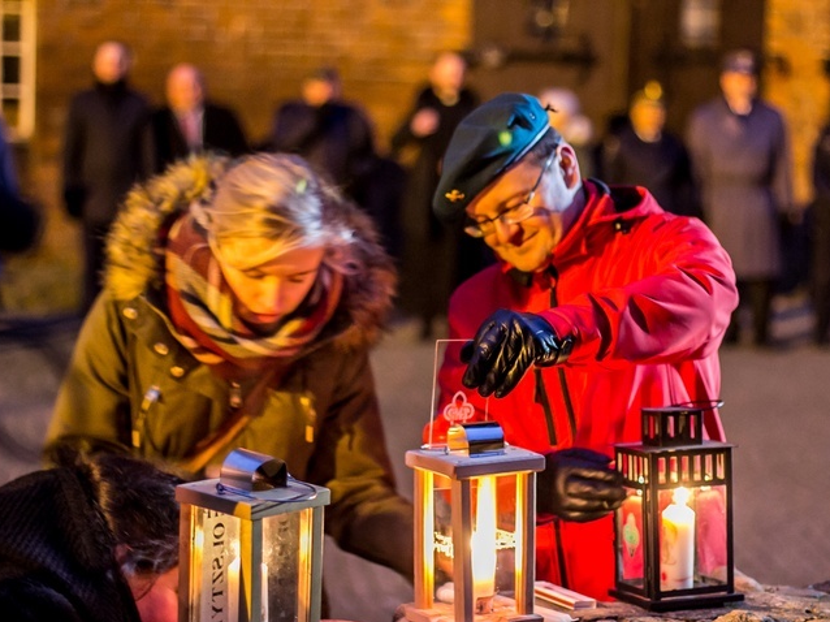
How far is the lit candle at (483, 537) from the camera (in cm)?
451.0
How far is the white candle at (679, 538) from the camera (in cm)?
495.9
